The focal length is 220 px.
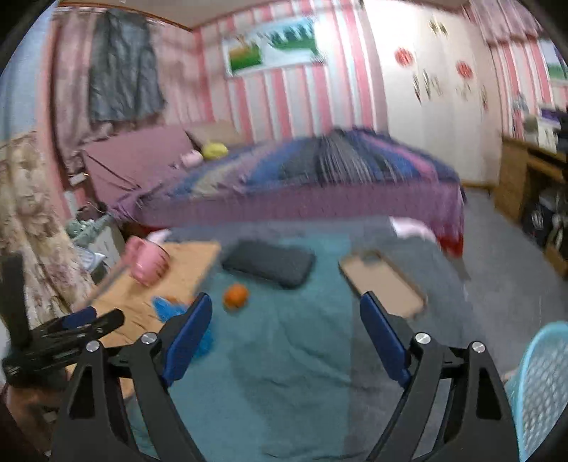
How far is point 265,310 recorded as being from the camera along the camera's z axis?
0.289 metres

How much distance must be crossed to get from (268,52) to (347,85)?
108.8cm

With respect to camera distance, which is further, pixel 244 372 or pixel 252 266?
pixel 252 266

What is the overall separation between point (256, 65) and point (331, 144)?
182.1 centimetres

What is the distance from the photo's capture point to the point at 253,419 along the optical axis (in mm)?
154

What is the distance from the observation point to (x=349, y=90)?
218.0cm

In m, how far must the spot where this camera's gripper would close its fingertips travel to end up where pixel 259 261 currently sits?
0.235

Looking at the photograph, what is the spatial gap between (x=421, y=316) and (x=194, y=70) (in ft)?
11.488

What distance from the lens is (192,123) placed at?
2.343 m

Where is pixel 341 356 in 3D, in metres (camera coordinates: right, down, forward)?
(0.062, 0.134, 0.207)

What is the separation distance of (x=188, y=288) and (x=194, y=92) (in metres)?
3.119

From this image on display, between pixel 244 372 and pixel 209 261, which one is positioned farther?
pixel 209 261

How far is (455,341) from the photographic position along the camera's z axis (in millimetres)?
170

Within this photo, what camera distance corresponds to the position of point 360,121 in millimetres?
2342

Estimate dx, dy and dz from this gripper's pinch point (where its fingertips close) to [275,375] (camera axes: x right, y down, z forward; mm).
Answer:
(-11, 115, 70)

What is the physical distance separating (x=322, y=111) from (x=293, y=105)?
36.5 centimetres

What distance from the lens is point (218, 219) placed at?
3.317ft

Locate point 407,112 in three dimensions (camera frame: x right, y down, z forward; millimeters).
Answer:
(1200, -1189, 1660)

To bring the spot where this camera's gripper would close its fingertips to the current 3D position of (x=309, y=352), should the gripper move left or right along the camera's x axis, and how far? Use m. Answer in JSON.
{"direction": "right", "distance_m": 0.027}

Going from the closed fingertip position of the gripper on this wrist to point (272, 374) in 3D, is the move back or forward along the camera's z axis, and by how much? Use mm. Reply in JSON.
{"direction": "forward", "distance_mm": 71}

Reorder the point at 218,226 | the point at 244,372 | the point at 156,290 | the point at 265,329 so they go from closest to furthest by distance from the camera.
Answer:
the point at 244,372 → the point at 265,329 → the point at 156,290 → the point at 218,226

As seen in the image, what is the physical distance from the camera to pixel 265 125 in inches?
103.17

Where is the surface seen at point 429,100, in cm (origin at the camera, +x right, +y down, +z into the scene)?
(144.8, -132.8, 152.2)

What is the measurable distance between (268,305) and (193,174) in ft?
3.914

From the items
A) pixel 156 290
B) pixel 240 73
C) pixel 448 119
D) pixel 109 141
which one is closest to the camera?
pixel 156 290

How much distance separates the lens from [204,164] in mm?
1614

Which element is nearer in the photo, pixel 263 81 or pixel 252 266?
pixel 252 266
